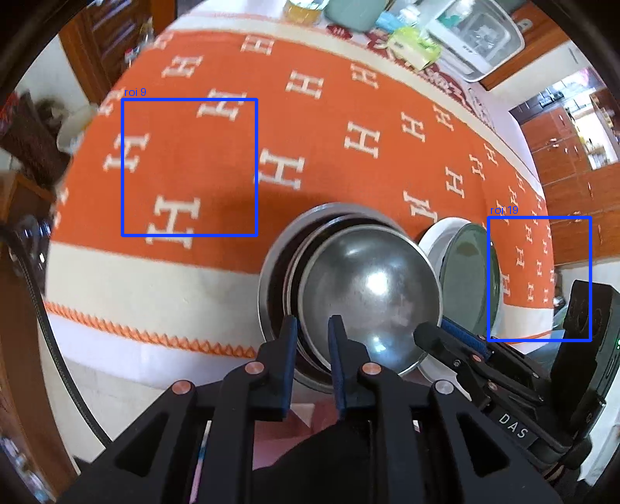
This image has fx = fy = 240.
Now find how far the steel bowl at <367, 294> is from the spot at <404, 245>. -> 4.5 cm.
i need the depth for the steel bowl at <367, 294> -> 16.3 cm.
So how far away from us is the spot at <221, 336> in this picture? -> 19.2 cm.
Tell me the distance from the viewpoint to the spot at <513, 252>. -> 35.9 cm.
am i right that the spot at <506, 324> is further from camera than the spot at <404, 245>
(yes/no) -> Yes.
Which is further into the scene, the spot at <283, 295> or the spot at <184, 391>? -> The spot at <283, 295>.
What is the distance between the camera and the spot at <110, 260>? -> 16.6 cm.
